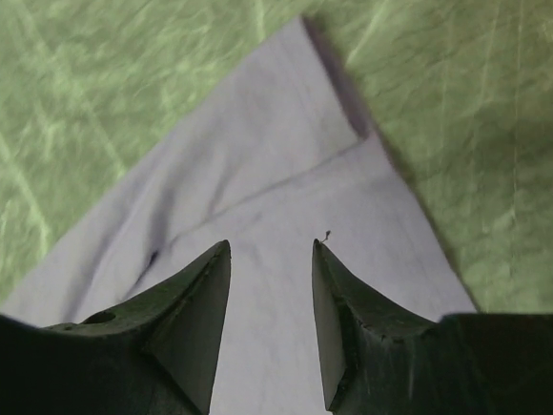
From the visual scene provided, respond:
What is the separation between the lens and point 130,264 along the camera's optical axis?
0.930ft

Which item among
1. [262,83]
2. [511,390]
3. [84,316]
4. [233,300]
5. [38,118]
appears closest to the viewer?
[511,390]

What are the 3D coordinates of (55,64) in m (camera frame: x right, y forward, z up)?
(-0.161, 0.272, 0.104)

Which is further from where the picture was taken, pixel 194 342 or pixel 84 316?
pixel 84 316

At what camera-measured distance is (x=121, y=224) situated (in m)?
0.283

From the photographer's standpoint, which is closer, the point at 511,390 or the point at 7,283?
the point at 511,390

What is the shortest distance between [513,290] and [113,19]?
0.937 ft

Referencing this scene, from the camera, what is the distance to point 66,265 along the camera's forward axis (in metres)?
0.317

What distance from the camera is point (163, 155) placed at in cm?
24.9

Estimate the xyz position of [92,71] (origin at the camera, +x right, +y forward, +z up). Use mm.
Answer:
(-128, 261, 95)

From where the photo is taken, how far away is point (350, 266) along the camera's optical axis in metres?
0.219

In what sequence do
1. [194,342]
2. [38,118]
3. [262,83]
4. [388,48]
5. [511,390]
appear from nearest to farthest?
[511,390] < [194,342] < [388,48] < [262,83] < [38,118]

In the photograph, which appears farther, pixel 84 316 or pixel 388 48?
pixel 84 316

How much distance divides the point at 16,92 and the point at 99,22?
104 mm

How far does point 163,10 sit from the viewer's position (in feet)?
0.745

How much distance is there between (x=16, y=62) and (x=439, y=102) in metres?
0.305

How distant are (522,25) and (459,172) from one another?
0.226ft

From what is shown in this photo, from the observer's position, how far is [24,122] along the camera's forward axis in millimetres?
301

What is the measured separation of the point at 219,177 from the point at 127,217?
0.292 feet

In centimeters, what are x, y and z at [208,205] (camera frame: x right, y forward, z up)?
(-4.5, 24.7, 0.1)

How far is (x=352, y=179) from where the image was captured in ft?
0.675

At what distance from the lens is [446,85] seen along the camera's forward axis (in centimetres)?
17.7

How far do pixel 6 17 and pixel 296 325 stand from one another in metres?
0.309
